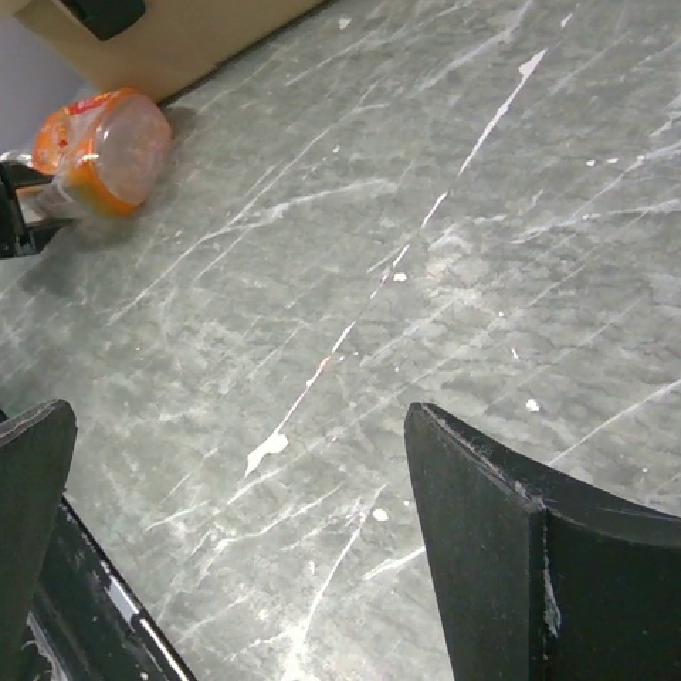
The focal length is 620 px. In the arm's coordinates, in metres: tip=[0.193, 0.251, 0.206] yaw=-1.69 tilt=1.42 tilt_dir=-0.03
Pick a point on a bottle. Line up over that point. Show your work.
Bottle: pixel (100, 145)
Where the gripper would land: (467, 553)
Error right in the image ≈ -0.224 m
Error up in the image ≈ 0.330 m
Image right, in the arm's axes = (cos(yaw), sin(yaw)) = (cos(-1.69), sin(-1.69)) = (-0.119, -0.993)
Image up, in the arm's axes = (-sin(yaw), cos(yaw)) = (0.993, -0.119)
Move = error right × image right + error up × image up = -0.224 × (-0.119, -0.993) + 0.330 × (0.993, -0.119) = (0.354, 0.183) m
New position = tip + move = (0.193, 0.251) + (0.354, 0.183) = (0.547, 0.434) m
Distance to move = √(0.354² + 0.183²) = 0.399 m
Lined up already (within 0.02 m)? 0.399 ≥ 0.02, so no
